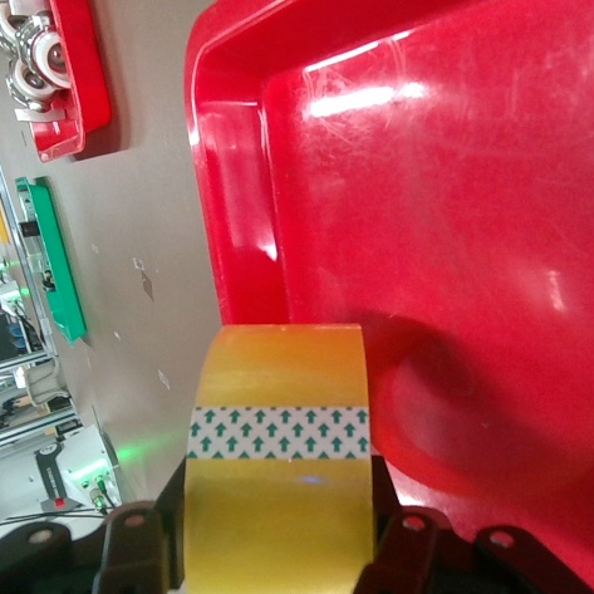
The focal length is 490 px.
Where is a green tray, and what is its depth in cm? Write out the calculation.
Pixel: (54, 241)
Opposite edges: (32, 184), (74, 340)
Span in the image = √((74 - 32)² + (340 - 184)²) = 162 px
Physical span ≈ 29.7 cm
Distance = focal length · physical span / span in the image = 490 · 29.7 / 162 = 89.8 cm
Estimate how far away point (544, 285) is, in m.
0.13
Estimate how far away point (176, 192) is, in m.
0.35
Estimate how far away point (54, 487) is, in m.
1.07
